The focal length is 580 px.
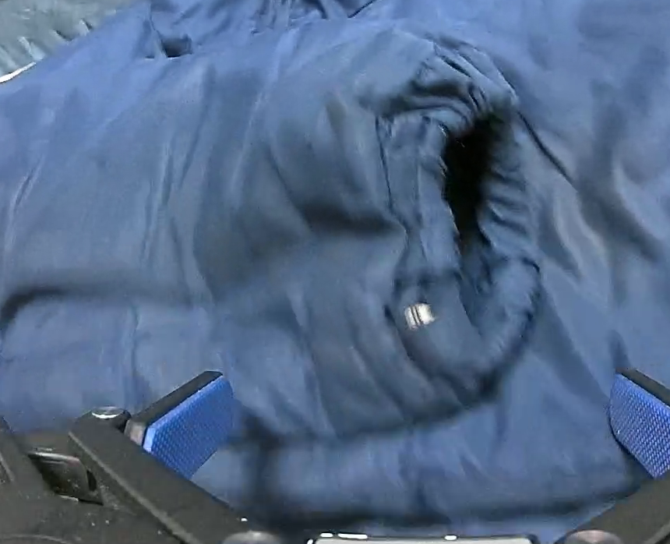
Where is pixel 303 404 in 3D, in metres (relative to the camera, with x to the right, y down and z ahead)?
(-0.009, 0.037, 0.159)

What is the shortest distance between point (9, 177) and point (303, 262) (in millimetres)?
150

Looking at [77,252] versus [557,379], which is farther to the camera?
[77,252]

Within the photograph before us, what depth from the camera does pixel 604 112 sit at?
0.511 ft

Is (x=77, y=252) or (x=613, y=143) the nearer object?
(x=613, y=143)

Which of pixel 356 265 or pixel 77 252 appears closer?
pixel 356 265

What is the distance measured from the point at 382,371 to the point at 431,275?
2.8cm

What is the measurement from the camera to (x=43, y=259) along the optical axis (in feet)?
0.660

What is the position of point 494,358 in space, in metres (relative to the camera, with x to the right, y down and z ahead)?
(0.041, 0.023, 0.148)

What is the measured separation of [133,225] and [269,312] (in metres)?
0.063

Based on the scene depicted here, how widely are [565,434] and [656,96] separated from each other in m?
0.104

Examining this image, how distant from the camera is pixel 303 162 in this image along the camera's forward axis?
165mm

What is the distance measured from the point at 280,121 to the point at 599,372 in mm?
114

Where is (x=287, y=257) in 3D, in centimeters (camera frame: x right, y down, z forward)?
(-1.4, -0.4, 17.1)

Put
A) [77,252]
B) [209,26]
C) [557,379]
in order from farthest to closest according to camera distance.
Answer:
[209,26], [77,252], [557,379]

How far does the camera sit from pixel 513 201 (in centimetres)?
16.3

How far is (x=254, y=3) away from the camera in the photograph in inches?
11.71

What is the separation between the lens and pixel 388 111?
15.3cm

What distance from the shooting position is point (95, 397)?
0.584 ft

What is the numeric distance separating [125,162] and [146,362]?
73mm

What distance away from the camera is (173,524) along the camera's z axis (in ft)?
0.216

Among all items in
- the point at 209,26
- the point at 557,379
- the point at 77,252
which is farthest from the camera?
the point at 209,26

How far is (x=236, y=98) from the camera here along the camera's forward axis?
18.3 centimetres
